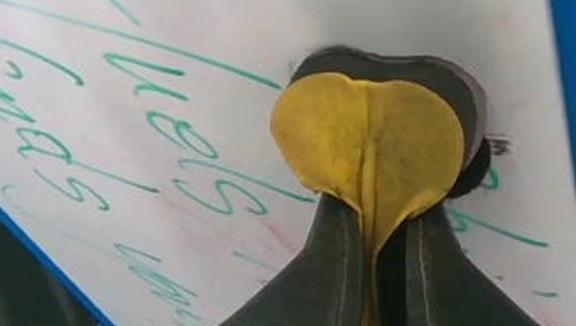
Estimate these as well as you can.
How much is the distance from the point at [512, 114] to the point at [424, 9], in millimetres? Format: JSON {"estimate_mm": 26}
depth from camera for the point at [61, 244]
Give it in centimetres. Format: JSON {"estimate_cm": 27.1}
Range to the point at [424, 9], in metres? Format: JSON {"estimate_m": 0.118}
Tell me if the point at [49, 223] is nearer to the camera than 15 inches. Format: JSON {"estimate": true}
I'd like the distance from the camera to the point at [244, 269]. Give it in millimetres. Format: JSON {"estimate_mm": 229}
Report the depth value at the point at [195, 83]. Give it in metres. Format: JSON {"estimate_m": 0.163}
